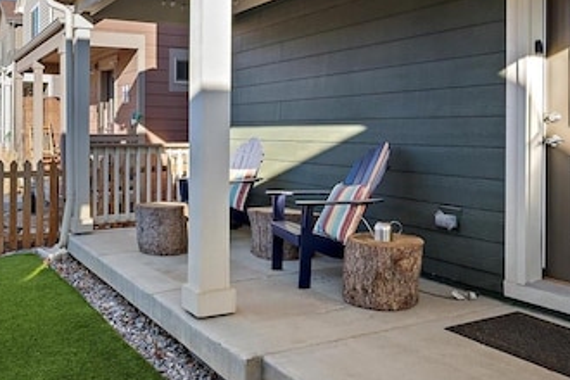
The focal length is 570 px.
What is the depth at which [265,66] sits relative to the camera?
5722 millimetres

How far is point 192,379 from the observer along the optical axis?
119 inches

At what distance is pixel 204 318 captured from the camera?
3.11 m

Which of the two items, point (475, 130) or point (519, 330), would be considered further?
point (475, 130)

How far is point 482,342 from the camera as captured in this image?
9.61 ft

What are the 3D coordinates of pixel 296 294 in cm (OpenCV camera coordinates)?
(5, 63, 361)

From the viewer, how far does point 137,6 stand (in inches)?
216

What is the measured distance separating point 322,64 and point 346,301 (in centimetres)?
226

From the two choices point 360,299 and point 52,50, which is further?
point 52,50

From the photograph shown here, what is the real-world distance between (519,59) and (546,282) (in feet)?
4.12

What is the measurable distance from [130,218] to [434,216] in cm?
341

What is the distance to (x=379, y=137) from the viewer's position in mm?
4449

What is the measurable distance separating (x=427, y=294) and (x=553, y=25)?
1.73m

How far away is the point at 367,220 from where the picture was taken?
15.1ft

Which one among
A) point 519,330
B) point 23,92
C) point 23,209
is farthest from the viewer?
point 23,92

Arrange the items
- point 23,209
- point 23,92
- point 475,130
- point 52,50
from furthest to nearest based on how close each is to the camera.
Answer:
1. point 23,92
2. point 52,50
3. point 23,209
4. point 475,130

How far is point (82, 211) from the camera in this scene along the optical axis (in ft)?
18.2

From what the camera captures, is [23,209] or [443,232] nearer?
[443,232]

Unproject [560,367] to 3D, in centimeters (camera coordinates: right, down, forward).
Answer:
(112, 72, 266)

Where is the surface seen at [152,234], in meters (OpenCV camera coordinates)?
(-1.10, 0.36, 4.62)

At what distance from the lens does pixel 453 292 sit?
3.79m

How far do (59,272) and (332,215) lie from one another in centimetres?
263

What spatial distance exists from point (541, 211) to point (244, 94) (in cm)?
345
